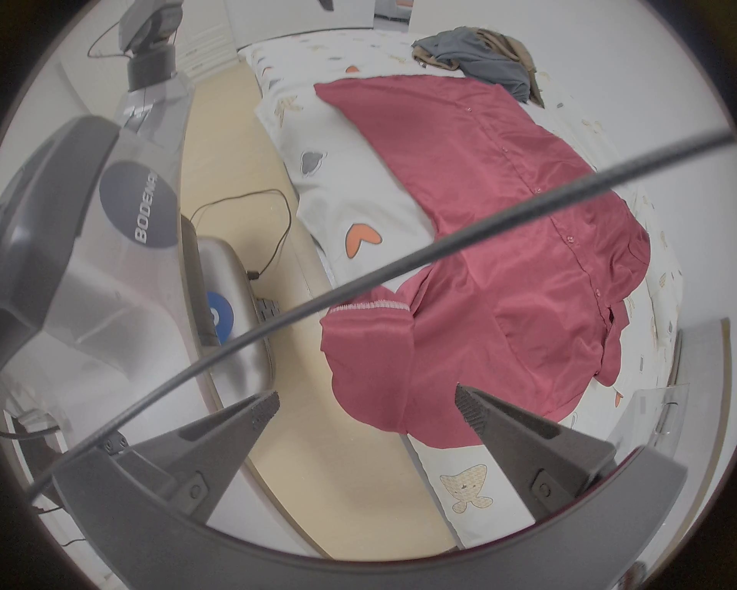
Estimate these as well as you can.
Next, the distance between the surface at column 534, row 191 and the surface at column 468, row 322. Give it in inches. 10.4
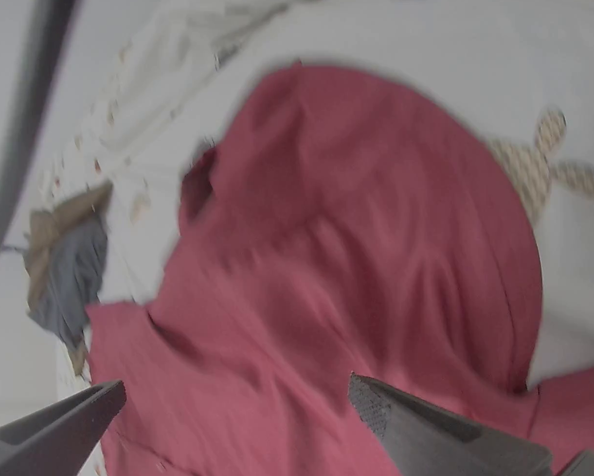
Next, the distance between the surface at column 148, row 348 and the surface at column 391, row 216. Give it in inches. 8.3
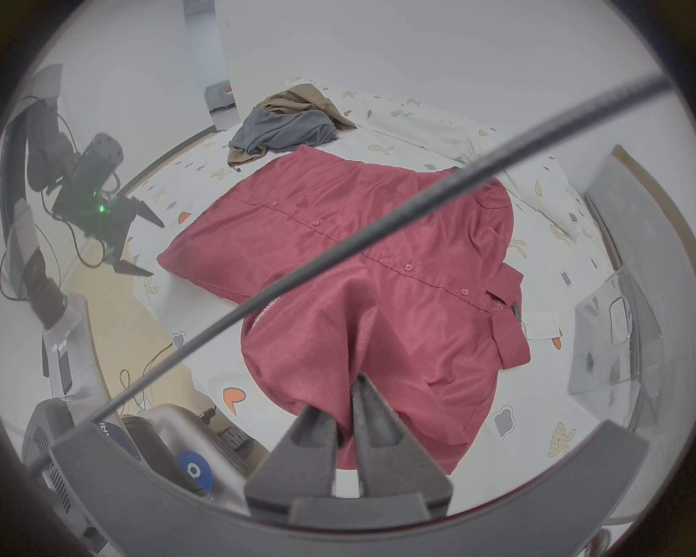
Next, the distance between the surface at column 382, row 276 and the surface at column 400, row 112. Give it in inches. 28.6
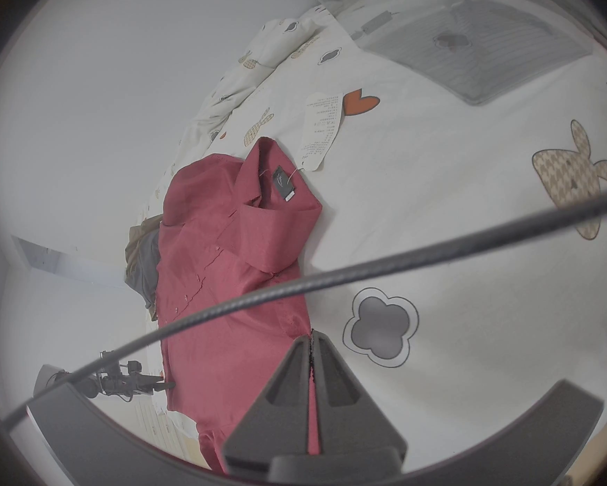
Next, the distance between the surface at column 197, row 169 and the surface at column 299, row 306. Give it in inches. 11.5
